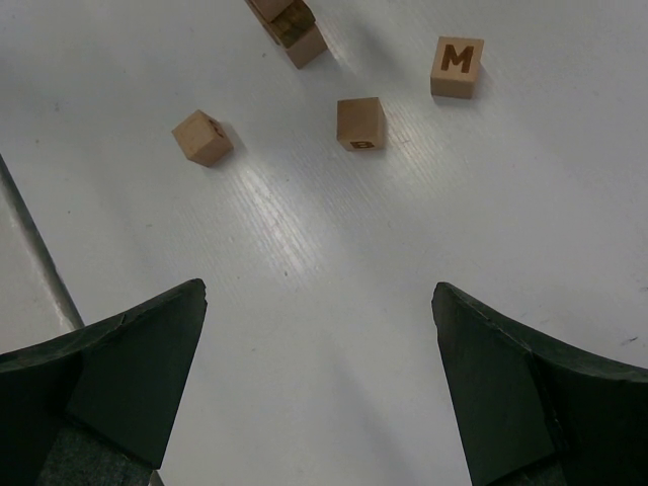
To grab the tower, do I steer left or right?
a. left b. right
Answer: a
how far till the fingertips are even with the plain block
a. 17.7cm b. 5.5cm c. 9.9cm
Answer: a
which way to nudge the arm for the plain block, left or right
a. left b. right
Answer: a
